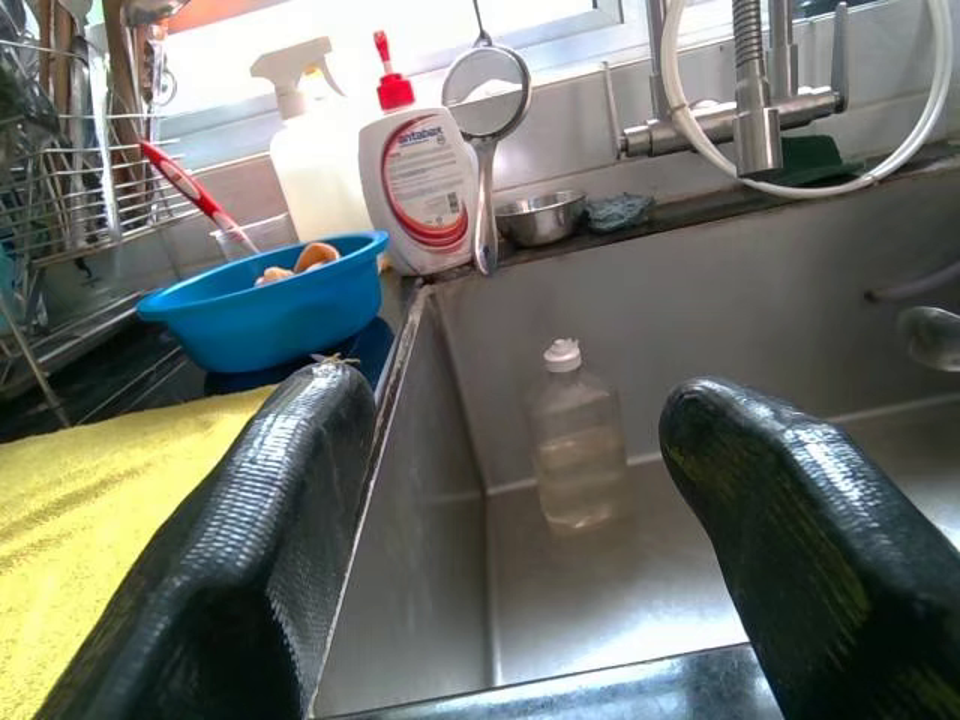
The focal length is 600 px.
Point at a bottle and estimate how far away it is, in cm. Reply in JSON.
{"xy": [576, 441], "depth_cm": 49.5}
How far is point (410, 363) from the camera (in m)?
0.356
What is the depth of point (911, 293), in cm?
52.5
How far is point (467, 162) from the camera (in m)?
0.499
